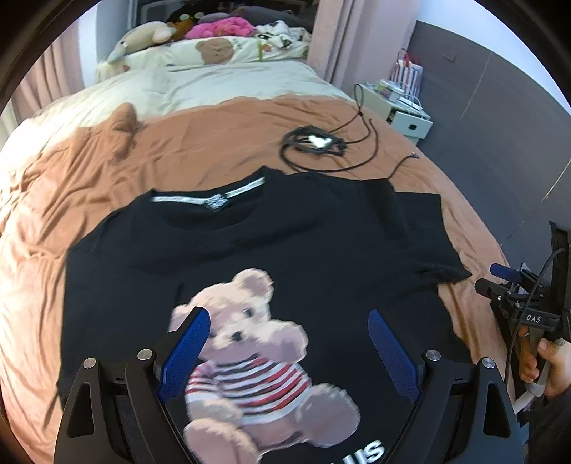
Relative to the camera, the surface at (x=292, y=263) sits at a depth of 11 inches.
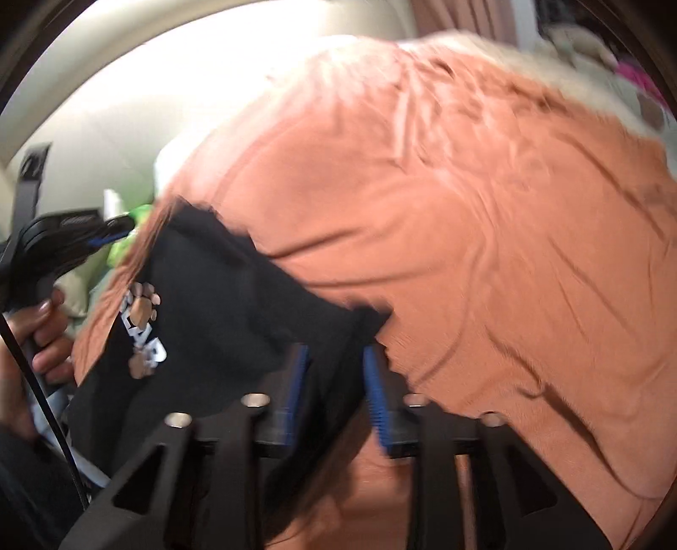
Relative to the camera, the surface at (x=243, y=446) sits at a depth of 2 inches.
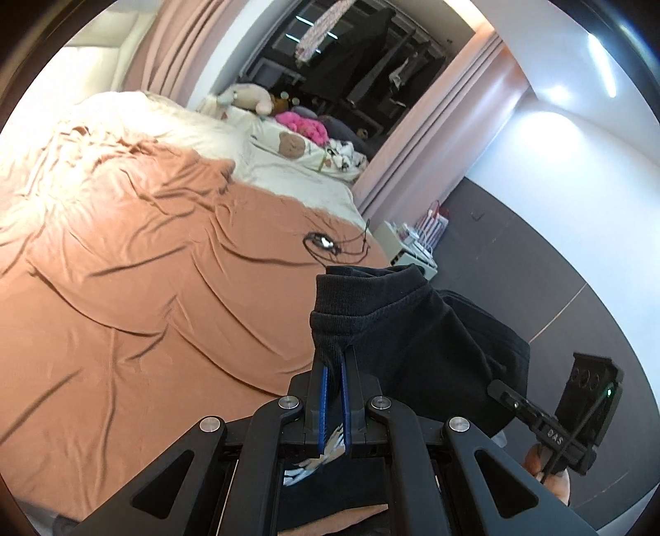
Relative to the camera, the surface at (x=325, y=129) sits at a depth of 60 inches.
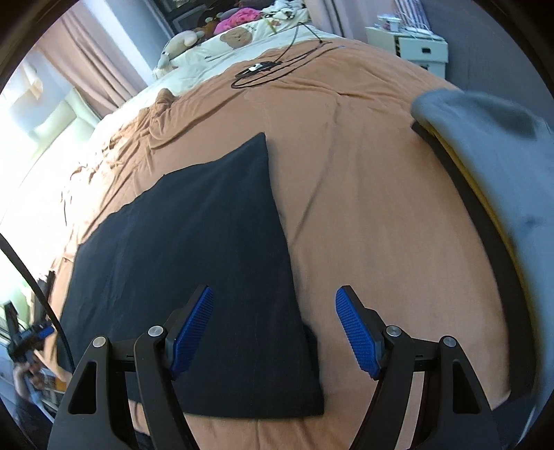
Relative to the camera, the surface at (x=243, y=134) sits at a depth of 14 inches.
